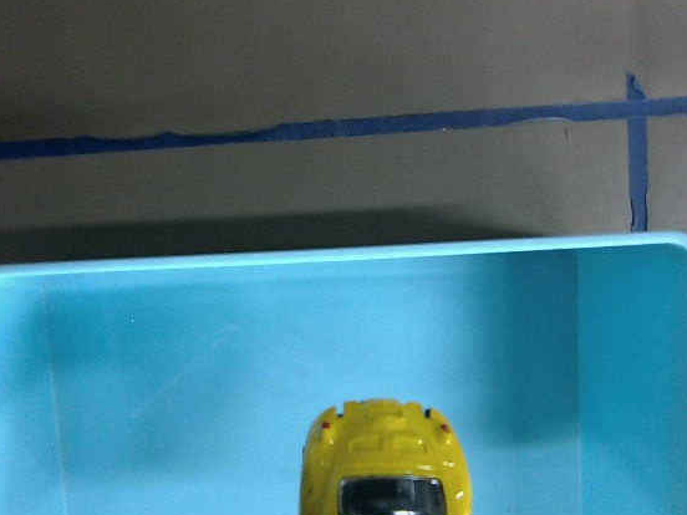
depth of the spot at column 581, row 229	32.3 centimetres
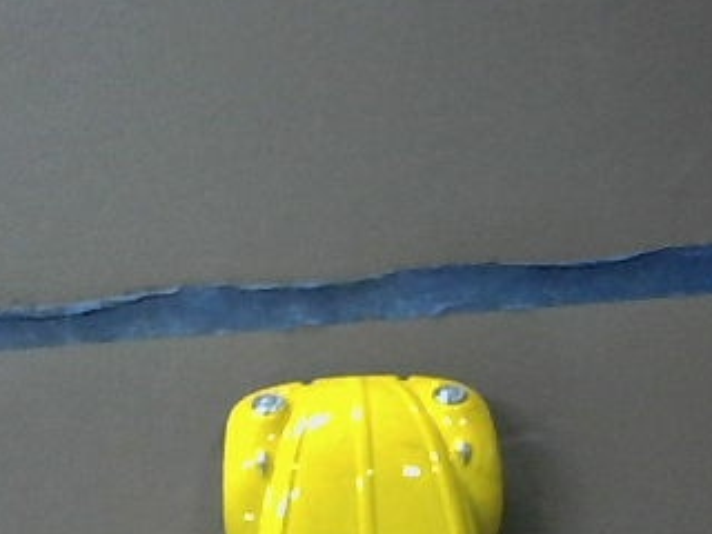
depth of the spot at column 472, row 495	17.0 centimetres
